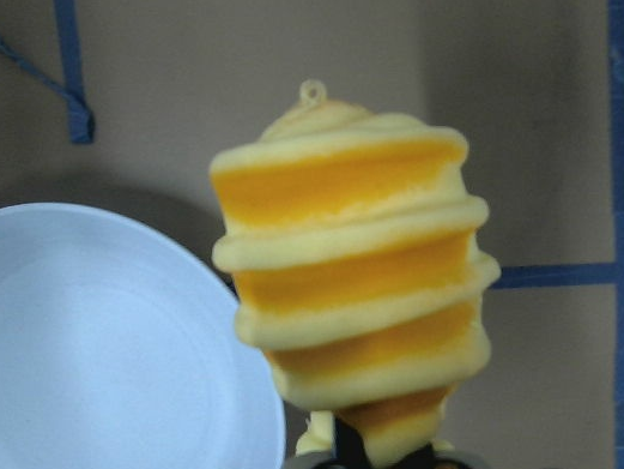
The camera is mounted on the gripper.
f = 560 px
> Point 425,132 is how far from the camera? Round it. Reply in plain English.
Seen from the camera, point 425,132 lies at a depth of 0.11 m.
> Distance from point 528,319 to point 425,132? Round it. Reply in plain English.
The distance separating point 425,132 and point 528,319 is roughly 0.17 m.
> Is it the case that point 528,319 lies farther from the camera than point 478,364? Write 1 for yes and 0 for no.
1
> Checking: how far is point 294,359 from my camera right now? Round it. Reply in plain English.
The camera is separated from point 294,359 by 0.12 m.
> Distance between point 294,359 and point 358,78 please
Round it. Reply in plain English.
The distance separating point 294,359 and point 358,78 is roughly 0.16 m.
> Which is closest to the camera between point 391,419 and point 358,78? Reply in plain English.
Between point 391,419 and point 358,78, the lens is nearest to point 391,419.
> What depth would a depth sensor at the camera report for point 525,235? Round it. Reply in plain English.
Point 525,235 lies at roughly 0.25 m from the camera.
> If I drew a straight line from point 525,235 to point 391,419, how long would it be? Round it. Reply in plain English.
The actual distance between point 525,235 and point 391,419 is close to 0.16 m.
